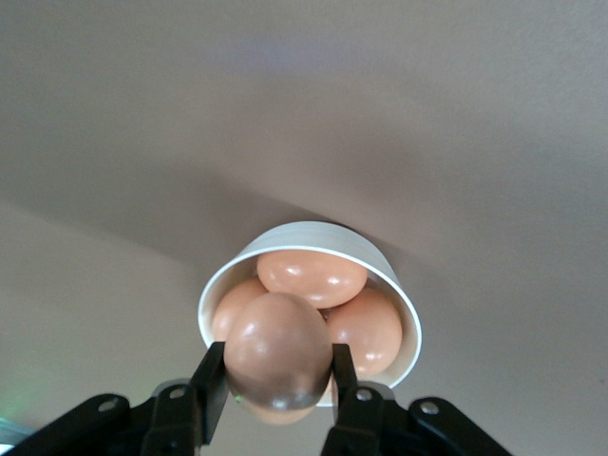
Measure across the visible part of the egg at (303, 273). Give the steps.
Real size ≈ 5.4 cm
Endpoints: (258, 259), (358, 292)
Apparent size = √((358 − 258)² + (292 − 259)²) = 105 px
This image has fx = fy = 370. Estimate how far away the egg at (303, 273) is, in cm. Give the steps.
Distance from the camera = focal length × real size ÷ apparent size = 370 × 5.4 ÷ 105 = 19.0 cm
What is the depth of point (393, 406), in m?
0.117
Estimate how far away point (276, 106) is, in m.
0.179
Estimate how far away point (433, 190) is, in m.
0.190
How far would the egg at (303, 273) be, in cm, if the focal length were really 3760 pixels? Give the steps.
Distance from the camera = focal length × real size ÷ apparent size = 3760 × 5.4 ÷ 105 = 193.4 cm
